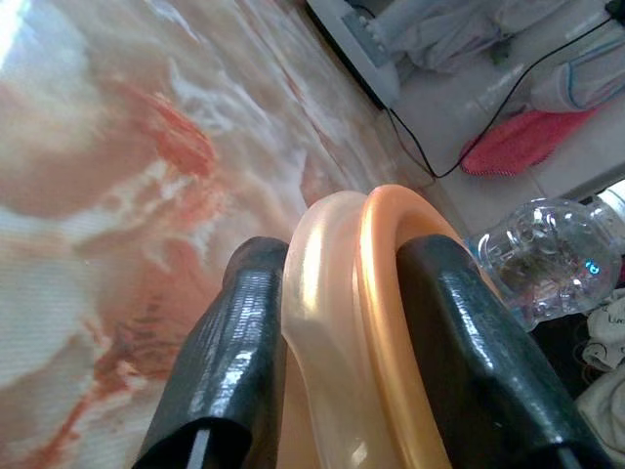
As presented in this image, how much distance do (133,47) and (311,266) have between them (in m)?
0.161

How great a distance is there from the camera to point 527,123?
2.645 ft

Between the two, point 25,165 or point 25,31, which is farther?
point 25,31

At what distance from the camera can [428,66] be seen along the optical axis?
95.5 centimetres

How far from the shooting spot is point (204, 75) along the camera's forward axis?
22.0 cm

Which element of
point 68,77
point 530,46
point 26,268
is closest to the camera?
point 26,268

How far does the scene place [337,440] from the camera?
0.070m

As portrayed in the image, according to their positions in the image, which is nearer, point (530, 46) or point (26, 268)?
point (26, 268)

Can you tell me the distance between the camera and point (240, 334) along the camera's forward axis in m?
0.062

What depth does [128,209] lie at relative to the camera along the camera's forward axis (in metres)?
0.127

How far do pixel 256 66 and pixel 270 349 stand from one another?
0.277 m

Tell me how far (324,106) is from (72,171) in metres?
0.305

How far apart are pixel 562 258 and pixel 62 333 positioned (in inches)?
6.76

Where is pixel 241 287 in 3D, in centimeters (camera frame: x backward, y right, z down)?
(-7.4, -1.4, 0.9)

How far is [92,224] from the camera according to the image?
11.4cm

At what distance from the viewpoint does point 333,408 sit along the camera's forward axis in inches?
2.77

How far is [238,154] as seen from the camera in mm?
203

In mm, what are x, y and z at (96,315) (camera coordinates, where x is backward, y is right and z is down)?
(-99, -56, 19)

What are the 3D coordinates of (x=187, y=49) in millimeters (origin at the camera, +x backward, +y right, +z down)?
(-220, -73, -105)

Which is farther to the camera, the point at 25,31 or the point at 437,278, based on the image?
the point at 25,31

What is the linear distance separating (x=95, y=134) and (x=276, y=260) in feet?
0.299

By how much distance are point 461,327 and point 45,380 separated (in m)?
0.083

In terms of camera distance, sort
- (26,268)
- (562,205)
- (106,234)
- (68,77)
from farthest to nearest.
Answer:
(562,205), (68,77), (106,234), (26,268)
